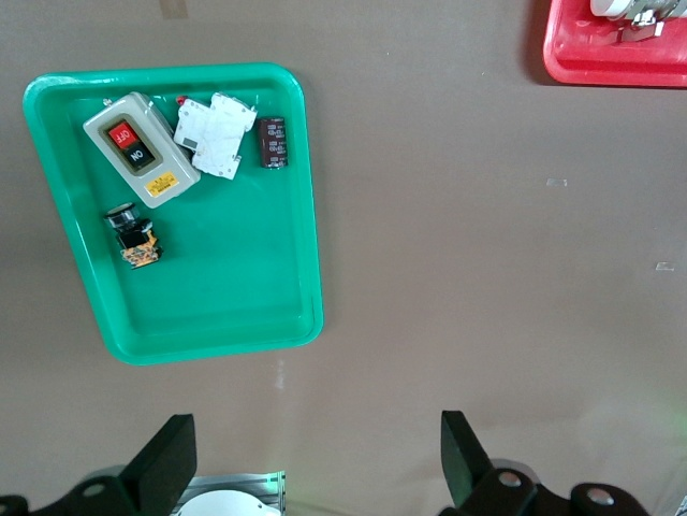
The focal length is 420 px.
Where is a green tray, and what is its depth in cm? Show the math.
Pixel: (234, 287)
Endpoints: (161, 69), (187, 359)
Apparent size = sqrt((187 - 161)^2 + (359 - 69)^2) = 291 px
True size: about 33.3 cm
Distance from the camera = focal length * true size / apparent size = 420 * 33.3 / 291 = 48.1 cm
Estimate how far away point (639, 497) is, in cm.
84.9
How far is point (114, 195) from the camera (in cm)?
45.1
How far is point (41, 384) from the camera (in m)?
0.54
